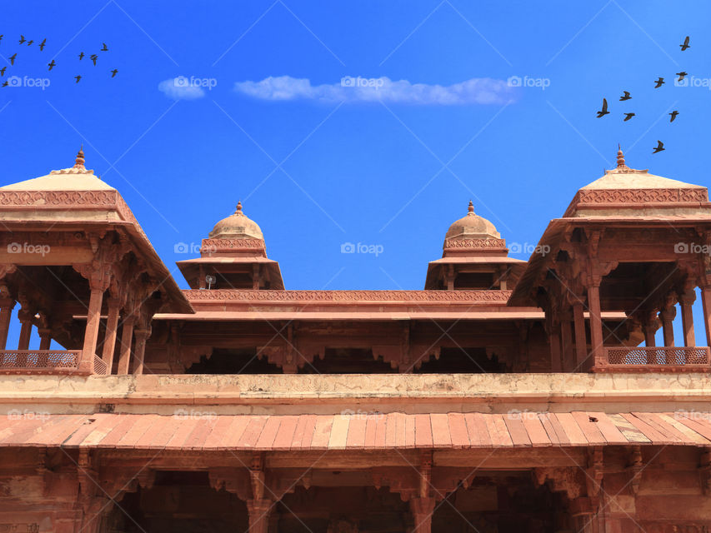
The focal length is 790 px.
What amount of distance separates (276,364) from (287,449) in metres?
9.36

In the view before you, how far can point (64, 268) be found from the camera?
55.0 feet

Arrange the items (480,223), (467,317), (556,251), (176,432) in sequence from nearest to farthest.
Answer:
1. (176,432)
2. (556,251)
3. (467,317)
4. (480,223)

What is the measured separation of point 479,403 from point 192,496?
653 centimetres

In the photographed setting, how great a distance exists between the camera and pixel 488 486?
15666 mm

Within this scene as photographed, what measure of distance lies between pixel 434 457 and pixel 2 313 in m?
9.25

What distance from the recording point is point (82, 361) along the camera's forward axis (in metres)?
13.3

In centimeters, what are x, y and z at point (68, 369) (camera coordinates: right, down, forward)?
(-480, 173, 1310)

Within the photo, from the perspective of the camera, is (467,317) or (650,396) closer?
(650,396)

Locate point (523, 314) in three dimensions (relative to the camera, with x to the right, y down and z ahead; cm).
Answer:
(425, 121, 1987)

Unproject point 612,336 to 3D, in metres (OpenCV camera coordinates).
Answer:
(6.71, 1.84, 20.60)

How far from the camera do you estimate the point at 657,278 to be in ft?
53.9

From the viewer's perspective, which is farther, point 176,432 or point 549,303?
point 549,303

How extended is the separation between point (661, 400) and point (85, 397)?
30.7 feet

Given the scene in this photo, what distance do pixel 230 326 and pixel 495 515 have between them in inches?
341

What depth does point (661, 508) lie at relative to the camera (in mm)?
12019

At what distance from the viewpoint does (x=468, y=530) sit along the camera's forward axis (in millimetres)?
15505

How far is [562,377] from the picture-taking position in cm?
1282

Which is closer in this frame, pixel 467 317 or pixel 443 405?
pixel 443 405

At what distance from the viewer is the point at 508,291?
2171 centimetres

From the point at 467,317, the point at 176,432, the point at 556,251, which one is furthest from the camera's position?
the point at 467,317

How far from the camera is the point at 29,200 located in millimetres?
14155

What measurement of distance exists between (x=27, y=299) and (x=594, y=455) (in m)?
11.7
